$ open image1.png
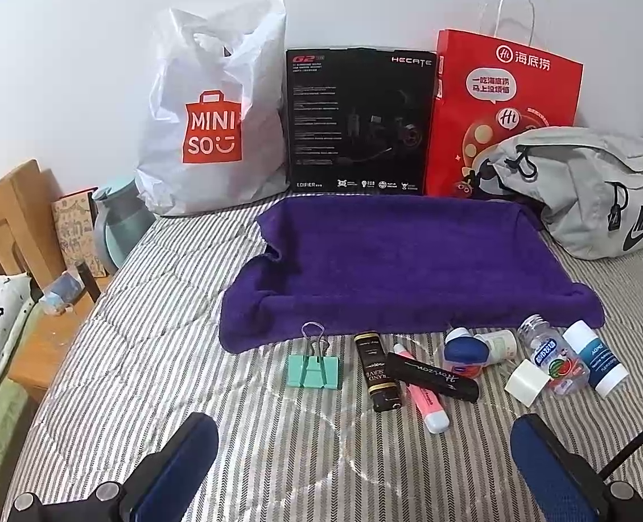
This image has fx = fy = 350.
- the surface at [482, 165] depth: 47.1 cm
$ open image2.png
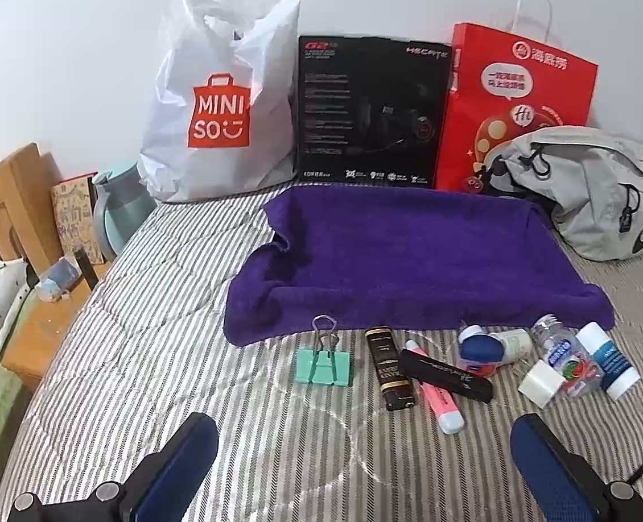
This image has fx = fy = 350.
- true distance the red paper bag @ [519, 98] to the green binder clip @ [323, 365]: 43.7 cm
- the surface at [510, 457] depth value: 19.3 cm
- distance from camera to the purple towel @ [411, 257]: 37.9 cm
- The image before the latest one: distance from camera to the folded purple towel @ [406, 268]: 38.5 cm
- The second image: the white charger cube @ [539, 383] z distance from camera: 21.9 cm
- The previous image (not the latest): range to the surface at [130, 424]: 24.7 cm
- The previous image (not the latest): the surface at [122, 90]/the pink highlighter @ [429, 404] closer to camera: the pink highlighter @ [429, 404]
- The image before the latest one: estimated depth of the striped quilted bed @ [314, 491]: 19.9 cm
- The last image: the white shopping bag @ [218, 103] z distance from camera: 41.2 cm
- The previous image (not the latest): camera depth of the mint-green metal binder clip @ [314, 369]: 27.1 cm
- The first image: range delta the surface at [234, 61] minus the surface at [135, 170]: -11.9 cm
